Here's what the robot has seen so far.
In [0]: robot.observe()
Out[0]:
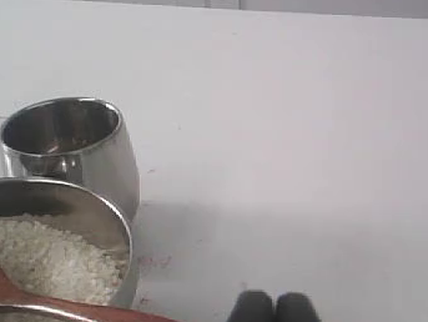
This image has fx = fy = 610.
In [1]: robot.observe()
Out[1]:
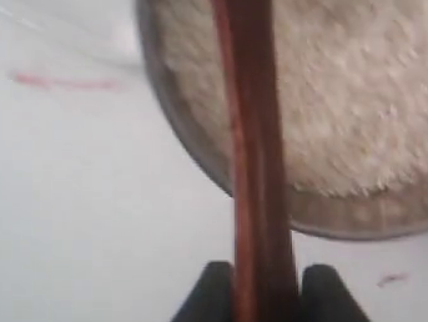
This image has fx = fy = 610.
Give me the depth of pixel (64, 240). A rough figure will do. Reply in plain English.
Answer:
Looking through the camera, pixel (64, 240) is about 27 cm away.
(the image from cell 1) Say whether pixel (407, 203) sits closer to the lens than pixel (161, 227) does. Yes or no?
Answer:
Yes.
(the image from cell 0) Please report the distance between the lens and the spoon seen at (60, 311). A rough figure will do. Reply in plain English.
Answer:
Seen from the camera, the spoon seen at (60, 311) lies at a depth of 24 cm.
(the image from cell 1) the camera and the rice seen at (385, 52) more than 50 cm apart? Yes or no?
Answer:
No.
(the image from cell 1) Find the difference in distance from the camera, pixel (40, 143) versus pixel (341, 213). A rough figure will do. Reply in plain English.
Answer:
Subtracting the depth of pixel (341, 213) from that of pixel (40, 143) gives 5 cm.
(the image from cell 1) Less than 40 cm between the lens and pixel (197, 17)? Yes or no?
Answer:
Yes.
